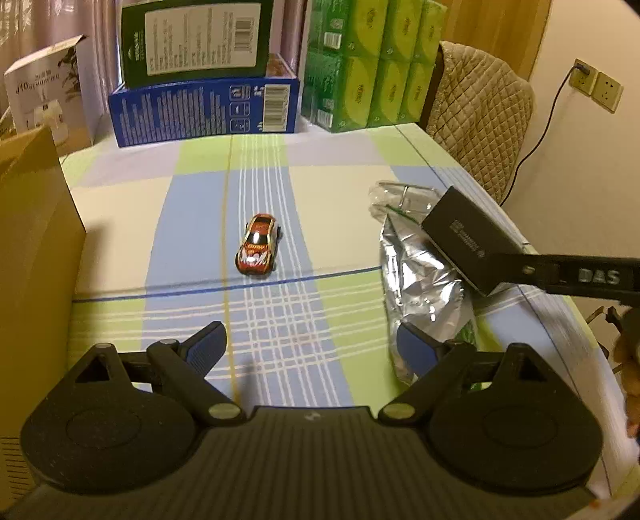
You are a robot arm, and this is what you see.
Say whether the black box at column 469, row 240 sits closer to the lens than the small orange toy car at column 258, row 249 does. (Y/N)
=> Y
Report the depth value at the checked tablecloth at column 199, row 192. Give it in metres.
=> 0.313 metres
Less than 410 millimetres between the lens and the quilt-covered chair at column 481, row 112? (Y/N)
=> N
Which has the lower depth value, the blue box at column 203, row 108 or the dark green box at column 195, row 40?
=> the dark green box
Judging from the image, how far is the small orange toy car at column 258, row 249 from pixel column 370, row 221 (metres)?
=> 0.132 metres
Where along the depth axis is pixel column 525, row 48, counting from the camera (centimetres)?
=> 52.9 centimetres
